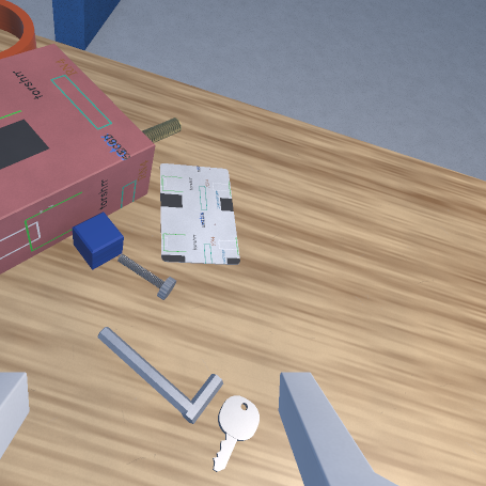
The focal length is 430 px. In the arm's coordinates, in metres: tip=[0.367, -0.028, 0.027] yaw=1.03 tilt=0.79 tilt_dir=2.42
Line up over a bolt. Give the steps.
Bolt: at (150, 277)
Going straight down, the gripper lands at: (129, 445)
Error right in the image ~ 0.004 m
Error up in the image ~ 0.092 m
Image right, in the arm's axes = (cos(yaw), sin(yaw)) = (cos(1.03), sin(1.03)) = (0.515, 0.857)
Image up, in the arm's axes = (-sin(yaw), cos(yaw)) = (-0.857, 0.515)
Move = error right * image right + error up * image up = 0.004 * (0.515, 0.857) + 0.092 * (-0.857, 0.515) = (-0.077, 0.051) m
New position = tip + move = (0.367, -0.028) + (-0.077, 0.051) = (0.290, 0.023) m
Distance to move = sqrt((-0.077)**2 + 0.051**2) = 0.092 m
Lined up to begin with (within 0.02 m)? 0.092 >= 0.02, so no
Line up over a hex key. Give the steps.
Hex key: at (160, 381)
Going straight down, the gripper lands at: (129, 445)
Error right in the image ~ 0.013 m
Error up in the image ~ 0.030 m
Image right, in the arm's axes = (cos(yaw), sin(yaw)) = (cos(1.03), sin(1.03)) = (0.515, 0.857)
Image up, in the arm's axes = (-sin(yaw), cos(yaw)) = (-0.857, 0.515)
Move = error right * image right + error up * image up = 0.013 * (0.515, 0.857) + 0.030 * (-0.857, 0.515) = (-0.019, 0.027) m
New position = tip + move = (0.367, -0.028) + (-0.019, 0.027) = (0.348, -0.001) m
Distance to move = sqrt((-0.019)**2 + 0.027**2) = 0.033 m
Lined up to begin with (within 0.02 m)? 0.033 >= 0.02, so no
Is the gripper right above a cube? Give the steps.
Cube: at (97, 240)
Going straight down, the gripper lands at: (129, 445)
Error right in the image ~ -0.029 m
Error up in the image ~ 0.107 m
Image right, in the arm's axes = (cos(yaw), sin(yaw)) = (cos(1.03), sin(1.03)) = (0.515, 0.857)
Image up, in the arm's axes = (-sin(yaw), cos(yaw)) = (-0.857, 0.515)
Move = error right * image right + error up * image up = -0.029 * (0.515, 0.857) + 0.107 * (-0.857, 0.515) = (-0.107, 0.030) m
New position = tip + move = (0.367, -0.028) + (-0.107, 0.030) = (0.260, 0.002) m
Distance to move = sqrt((-0.107)**2 + 0.030**2) = 0.111 m
Lined up (within 0.02 m)? 0.111 >= 0.02, so no
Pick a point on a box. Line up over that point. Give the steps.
Box: at (24, 150)
Going straight down, the gripper lands at: (129, 445)
Error right in the image ~ -0.075 m
Error up in the image ~ 0.145 m
Image right, in the arm's axes = (cos(yaw), sin(yaw)) = (cos(1.03), sin(1.03)) = (0.515, 0.857)
Image up, in the arm's axes = (-sin(yaw), cos(yaw)) = (-0.857, 0.515)
Move = error right * image right + error up * image up = -0.075 * (0.515, 0.857) + 0.145 * (-0.857, 0.515) = (-0.163, 0.010) m
New position = tip + move = (0.367, -0.028) + (-0.163, 0.010) = (0.204, -0.018) m
Distance to move = sqrt((-0.163)**2 + 0.010**2) = 0.163 m
Lined up to begin with (within 0.02 m)? 0.163 >= 0.02, so no
